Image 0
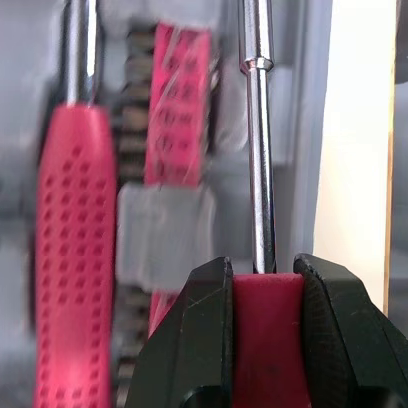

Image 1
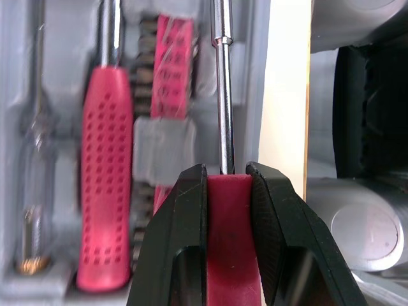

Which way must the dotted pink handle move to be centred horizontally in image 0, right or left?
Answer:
right
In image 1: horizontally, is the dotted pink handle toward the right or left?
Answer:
left
